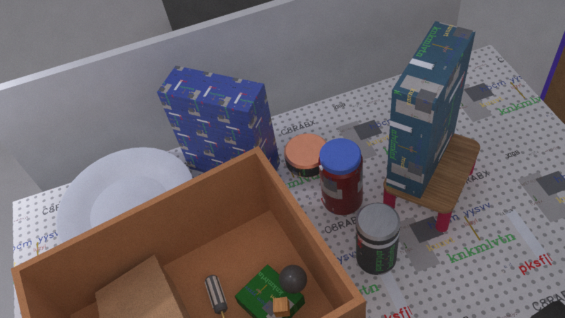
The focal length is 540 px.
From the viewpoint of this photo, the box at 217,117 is 0.877 metres away.
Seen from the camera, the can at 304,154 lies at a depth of 0.998 metres.
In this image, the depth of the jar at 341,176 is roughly 0.856 metres.
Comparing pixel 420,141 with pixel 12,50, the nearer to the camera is pixel 420,141.
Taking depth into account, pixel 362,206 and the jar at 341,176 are 0.126 metres apart.
